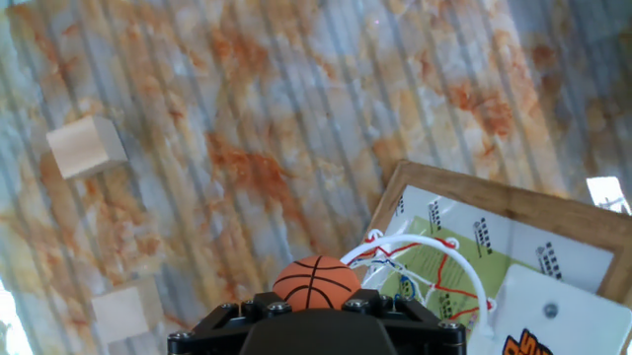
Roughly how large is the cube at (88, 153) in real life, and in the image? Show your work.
True size ≈ 6.5 cm
Edges: (76, 121), (96, 172)
Size in pixels = √((96 − 76)² + (172 − 121)²) = 55 px
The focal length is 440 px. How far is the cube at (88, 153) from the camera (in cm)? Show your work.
Depth = focal length × true size ÷ size in pixels = 440 × 6.5 ÷ 55 = 52.0 cm
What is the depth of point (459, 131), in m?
0.613
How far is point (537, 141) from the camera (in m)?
0.615
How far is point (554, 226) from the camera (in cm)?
36.5
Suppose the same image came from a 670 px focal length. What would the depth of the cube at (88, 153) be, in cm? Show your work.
Depth = focal length × true size ÷ size in pixels = 670 × 6.5 ÷ 55 = 79.2 cm
